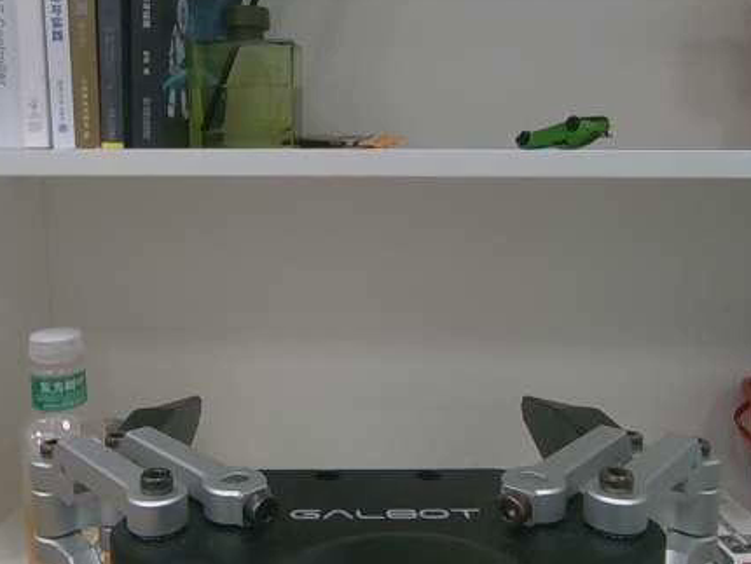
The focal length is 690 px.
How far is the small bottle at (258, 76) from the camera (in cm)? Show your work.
Physical span ~ 9.2 cm
Edge pixels: (189, 76), (299, 76)
Span in the image = 299 - 189 = 110 px
Distance from the camera = focal length * physical span / span in the image = 690 * 9.2 / 110 = 57.7 cm
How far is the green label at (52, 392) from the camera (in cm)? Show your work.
Physical span ~ 4.0 cm
Edge pixels: (33, 395), (86, 389)
Span in the image = sqrt((86 - 33)**2 + (395 - 389)**2) = 53 px
Distance from the camera = focal length * physical span / span in the image = 690 * 4.0 / 53 = 52.1 cm
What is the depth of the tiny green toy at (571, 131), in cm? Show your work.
Physical span ~ 7.7 cm
Edge pixels: (521, 134), (610, 130)
Span in the image = sqrt((610 - 521)**2 + (134 - 130)**2) = 89 px
Distance from the camera = focal length * physical span / span in the image = 690 * 7.7 / 89 = 59.7 cm
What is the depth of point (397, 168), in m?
0.460
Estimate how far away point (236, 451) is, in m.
0.758
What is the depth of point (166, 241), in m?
0.729
